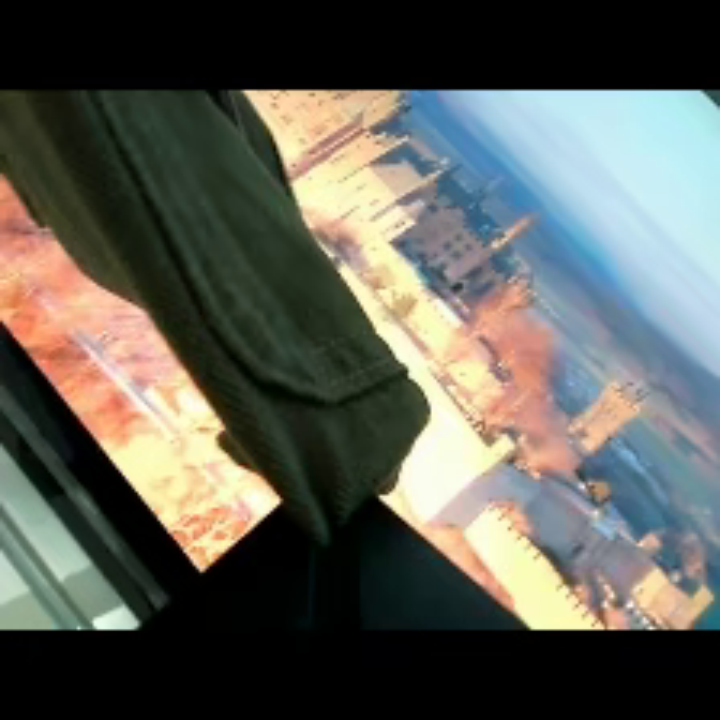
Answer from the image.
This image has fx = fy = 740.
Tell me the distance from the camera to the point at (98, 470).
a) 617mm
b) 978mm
a)
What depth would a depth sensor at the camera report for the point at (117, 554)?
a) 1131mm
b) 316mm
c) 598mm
c)
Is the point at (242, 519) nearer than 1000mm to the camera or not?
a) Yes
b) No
a)
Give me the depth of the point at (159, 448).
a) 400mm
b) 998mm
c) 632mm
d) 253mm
c)
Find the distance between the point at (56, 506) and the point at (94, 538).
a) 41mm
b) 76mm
a)
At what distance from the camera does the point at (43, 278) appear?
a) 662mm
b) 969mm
a)
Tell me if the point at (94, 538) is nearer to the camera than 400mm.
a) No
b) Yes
a)
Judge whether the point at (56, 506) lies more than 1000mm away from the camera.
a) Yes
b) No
b)
